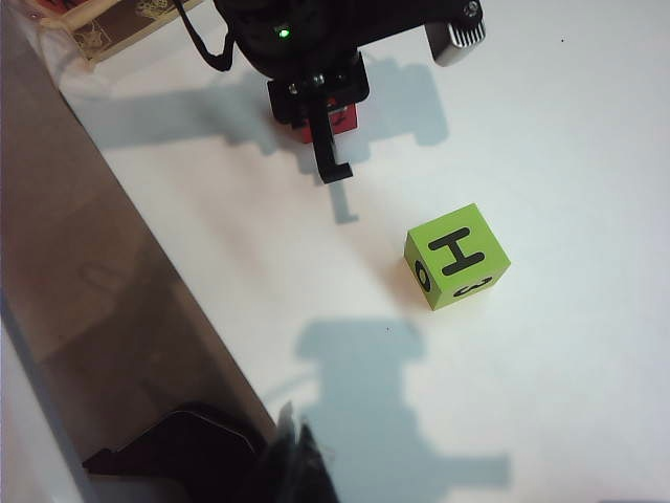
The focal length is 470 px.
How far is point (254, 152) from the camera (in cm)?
42.0
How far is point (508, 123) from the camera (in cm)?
41.3
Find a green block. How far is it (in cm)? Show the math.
Location: (456, 259)
Opposite edges: (415, 275), (494, 236)
Size in pixels = sqrt((494 - 415)^2 + (275 - 236)^2) = 88 px
Actual size: about 6.4 cm
Depth = focal length * actual size / size in pixels = 470 * 6.4 / 88 = 34.2 cm
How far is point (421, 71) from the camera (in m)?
0.44
